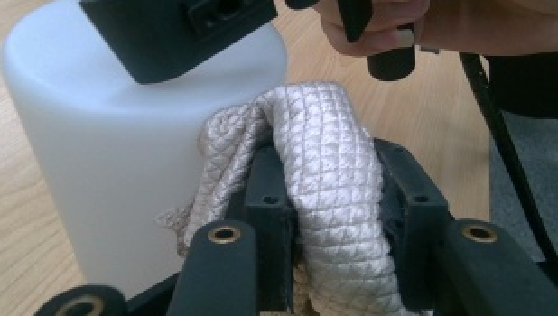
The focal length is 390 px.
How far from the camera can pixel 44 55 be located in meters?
0.107

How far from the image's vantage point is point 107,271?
137mm

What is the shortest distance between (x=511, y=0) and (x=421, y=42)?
0.044m

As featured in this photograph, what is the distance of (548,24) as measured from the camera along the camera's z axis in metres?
0.162

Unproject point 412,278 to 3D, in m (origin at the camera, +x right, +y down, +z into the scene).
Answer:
(0.027, 0.024, 0.078)

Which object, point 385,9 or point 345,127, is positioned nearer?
point 345,127

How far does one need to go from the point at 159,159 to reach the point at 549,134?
1.544 m

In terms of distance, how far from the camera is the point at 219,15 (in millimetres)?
92

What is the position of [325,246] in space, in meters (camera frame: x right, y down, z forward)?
(0.009, 0.017, 0.077)

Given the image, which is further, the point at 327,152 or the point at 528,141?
the point at 528,141

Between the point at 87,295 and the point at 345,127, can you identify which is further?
the point at 345,127

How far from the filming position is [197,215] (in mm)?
99

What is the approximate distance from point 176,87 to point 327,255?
0.060m

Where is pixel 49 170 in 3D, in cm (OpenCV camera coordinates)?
(-6.7, 0.4, 11.6)

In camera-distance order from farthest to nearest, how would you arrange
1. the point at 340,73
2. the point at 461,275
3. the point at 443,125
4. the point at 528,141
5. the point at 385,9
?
the point at 528,141 > the point at 340,73 > the point at 443,125 > the point at 385,9 > the point at 461,275

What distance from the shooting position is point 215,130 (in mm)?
89

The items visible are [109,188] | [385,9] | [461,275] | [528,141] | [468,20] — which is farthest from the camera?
[528,141]

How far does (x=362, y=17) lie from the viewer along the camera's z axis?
125mm

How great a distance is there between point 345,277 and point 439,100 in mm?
302

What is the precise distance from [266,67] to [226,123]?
0.116ft

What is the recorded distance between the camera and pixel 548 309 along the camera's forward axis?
5.2cm

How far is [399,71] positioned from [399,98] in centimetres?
15.3

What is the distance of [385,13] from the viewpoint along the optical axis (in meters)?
0.153
